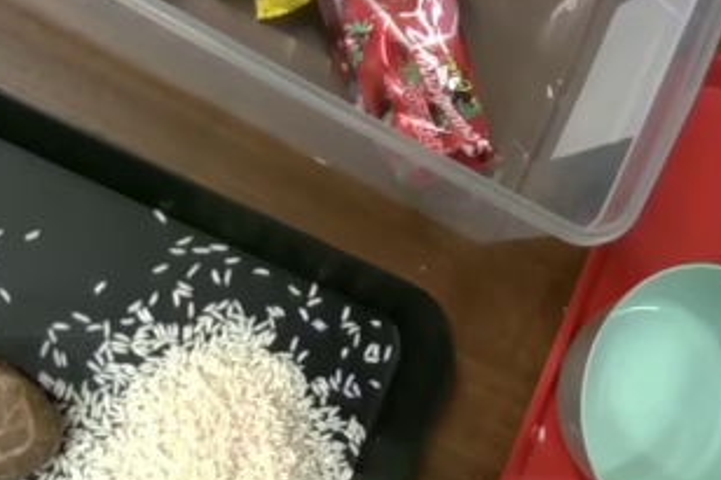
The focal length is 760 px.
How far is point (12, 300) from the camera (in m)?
0.28
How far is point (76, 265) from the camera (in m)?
0.29
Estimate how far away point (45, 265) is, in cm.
28.9
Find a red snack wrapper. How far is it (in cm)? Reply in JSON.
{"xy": [389, 8], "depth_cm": 30.1}
